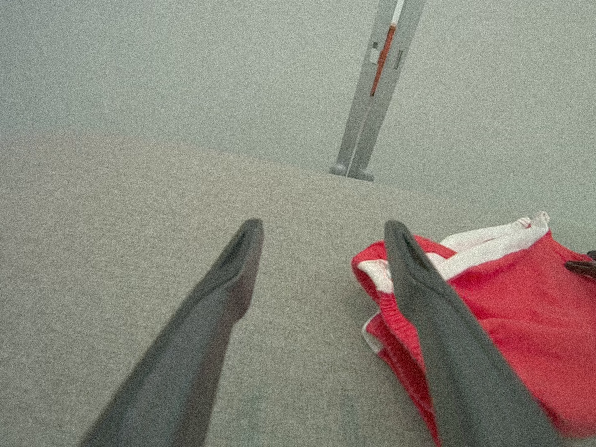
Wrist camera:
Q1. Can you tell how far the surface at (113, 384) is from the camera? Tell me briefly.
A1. Its depth is about 0.151 m.

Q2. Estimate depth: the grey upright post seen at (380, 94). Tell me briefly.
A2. Its depth is about 0.610 m.

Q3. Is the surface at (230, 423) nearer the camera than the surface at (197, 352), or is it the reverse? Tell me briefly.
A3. The surface at (197, 352), by the look of it.

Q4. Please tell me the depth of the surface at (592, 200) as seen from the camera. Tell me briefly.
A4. Maybe 0.745 m.

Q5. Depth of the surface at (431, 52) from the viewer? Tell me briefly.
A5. Estimated at 0.556 m.

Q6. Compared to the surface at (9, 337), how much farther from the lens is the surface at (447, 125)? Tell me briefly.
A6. The surface at (447, 125) is farther by 0.482 m.

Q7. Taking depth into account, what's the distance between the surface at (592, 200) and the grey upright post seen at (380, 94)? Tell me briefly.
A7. About 0.672 m.

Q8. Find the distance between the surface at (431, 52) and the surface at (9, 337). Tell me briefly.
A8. Somewhere around 0.696 m.

